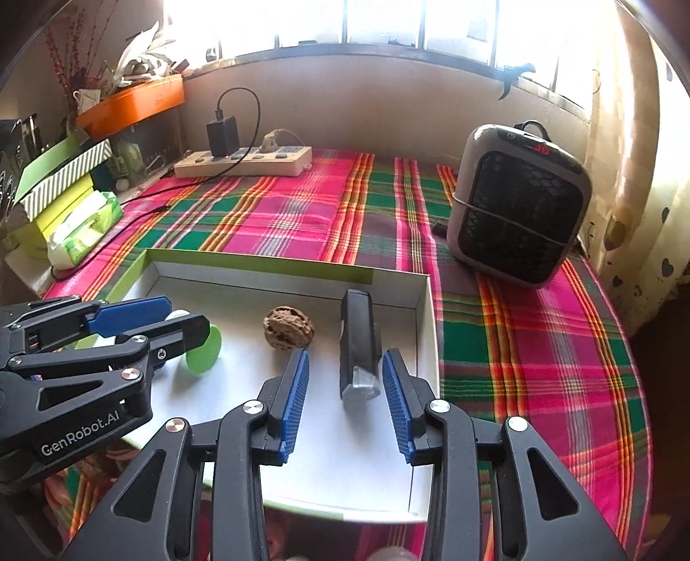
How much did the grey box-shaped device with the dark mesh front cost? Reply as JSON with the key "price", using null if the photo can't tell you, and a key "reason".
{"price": null, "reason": "The photo does not show what the device cost."}
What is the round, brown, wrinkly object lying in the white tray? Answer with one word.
Walnut
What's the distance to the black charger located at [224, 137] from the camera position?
35 centimeters.
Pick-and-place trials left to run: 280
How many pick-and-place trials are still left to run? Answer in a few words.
280 trials
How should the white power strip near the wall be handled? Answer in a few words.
Keep it dry; avoid tugging cords.
